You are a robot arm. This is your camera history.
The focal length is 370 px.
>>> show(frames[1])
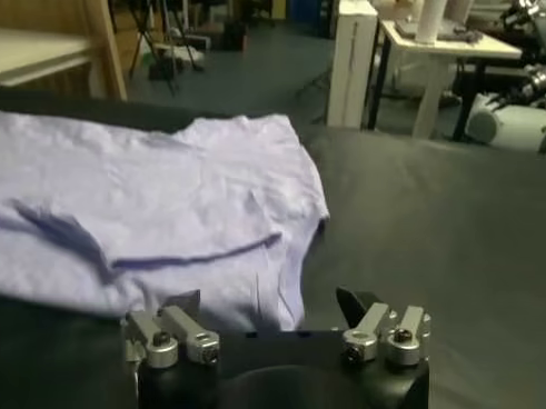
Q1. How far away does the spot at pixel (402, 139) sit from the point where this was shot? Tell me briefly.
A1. It's 55.2 cm away.

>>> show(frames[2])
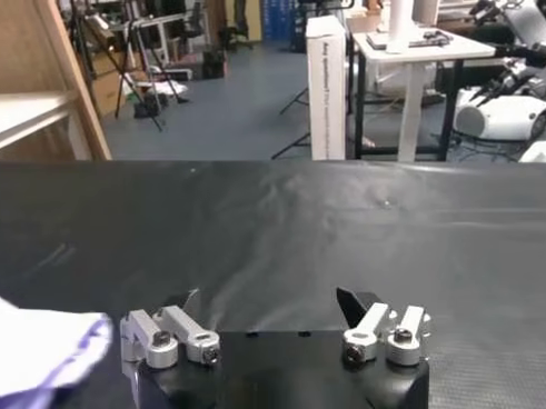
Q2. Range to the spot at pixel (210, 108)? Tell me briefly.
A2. Looks like 374.8 cm.

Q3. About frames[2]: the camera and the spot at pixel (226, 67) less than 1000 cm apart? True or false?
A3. True.

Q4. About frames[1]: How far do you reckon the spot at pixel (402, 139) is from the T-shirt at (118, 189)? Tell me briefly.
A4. They're about 40.1 cm apart.

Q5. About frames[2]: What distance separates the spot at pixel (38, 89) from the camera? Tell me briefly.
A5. Estimated at 146.1 cm.

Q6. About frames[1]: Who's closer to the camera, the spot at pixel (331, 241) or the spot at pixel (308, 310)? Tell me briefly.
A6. The spot at pixel (308, 310) is nearer.

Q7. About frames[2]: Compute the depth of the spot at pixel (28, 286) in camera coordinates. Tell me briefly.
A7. Roughly 35.6 cm.

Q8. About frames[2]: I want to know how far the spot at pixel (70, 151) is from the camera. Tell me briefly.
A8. Estimated at 135.5 cm.

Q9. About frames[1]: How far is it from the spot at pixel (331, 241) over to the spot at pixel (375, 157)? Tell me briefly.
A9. ~19.5 cm

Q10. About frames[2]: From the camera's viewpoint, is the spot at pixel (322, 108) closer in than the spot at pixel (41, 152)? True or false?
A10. True.

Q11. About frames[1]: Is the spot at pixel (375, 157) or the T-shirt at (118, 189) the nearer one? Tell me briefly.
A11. I'd say the T-shirt at (118, 189).

